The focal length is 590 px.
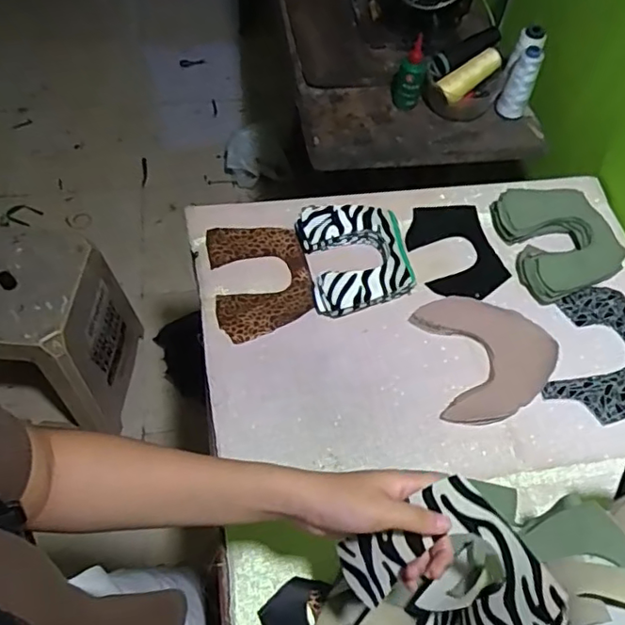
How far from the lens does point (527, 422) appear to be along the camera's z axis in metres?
0.671

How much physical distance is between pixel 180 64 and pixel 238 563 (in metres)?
1.867

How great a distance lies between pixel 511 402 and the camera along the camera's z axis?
68.2 centimetres

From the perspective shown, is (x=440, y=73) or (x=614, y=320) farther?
(x=440, y=73)

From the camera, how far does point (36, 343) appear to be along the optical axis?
1055 mm

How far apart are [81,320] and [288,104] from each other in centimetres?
79.4

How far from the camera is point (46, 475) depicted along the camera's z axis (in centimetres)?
39.5

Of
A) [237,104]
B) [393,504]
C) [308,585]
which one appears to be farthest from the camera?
[237,104]

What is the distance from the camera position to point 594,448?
0.663 m

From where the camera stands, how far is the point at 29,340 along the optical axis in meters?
1.053

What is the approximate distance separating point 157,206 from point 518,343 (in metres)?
1.412

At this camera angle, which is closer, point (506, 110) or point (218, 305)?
point (218, 305)

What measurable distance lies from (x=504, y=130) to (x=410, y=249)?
1.018 feet

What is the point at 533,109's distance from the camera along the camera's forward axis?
96.7 cm

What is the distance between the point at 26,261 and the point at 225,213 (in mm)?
547

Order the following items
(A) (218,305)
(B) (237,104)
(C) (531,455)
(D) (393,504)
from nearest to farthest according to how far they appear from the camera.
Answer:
1. (D) (393,504)
2. (C) (531,455)
3. (A) (218,305)
4. (B) (237,104)

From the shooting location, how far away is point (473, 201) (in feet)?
2.753

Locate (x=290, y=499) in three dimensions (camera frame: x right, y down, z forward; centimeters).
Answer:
(-1.6, 13.5, 42.6)

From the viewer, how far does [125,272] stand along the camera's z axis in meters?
1.608

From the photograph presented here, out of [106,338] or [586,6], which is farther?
[106,338]

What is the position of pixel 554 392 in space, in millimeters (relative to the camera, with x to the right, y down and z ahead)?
(285, 95, 692)

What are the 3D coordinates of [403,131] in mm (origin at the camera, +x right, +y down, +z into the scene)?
(145, -290, 940)

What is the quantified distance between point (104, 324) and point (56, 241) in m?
0.194
